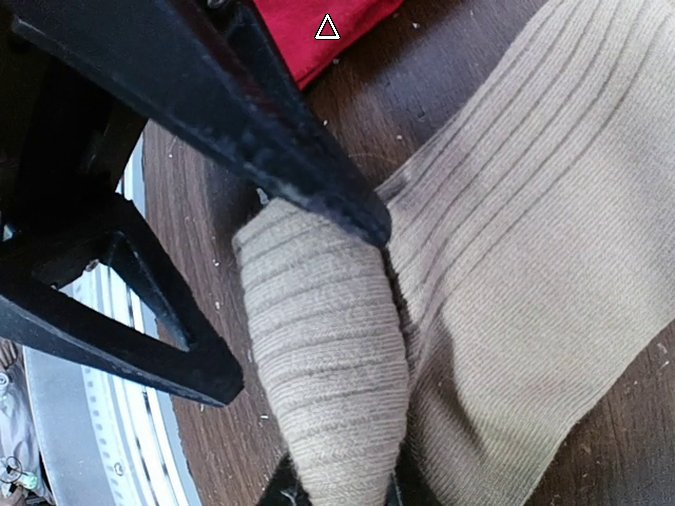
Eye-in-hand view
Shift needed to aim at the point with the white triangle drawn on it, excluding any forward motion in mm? 7 to the left and 115 up
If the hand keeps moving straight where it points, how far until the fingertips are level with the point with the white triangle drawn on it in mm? 63
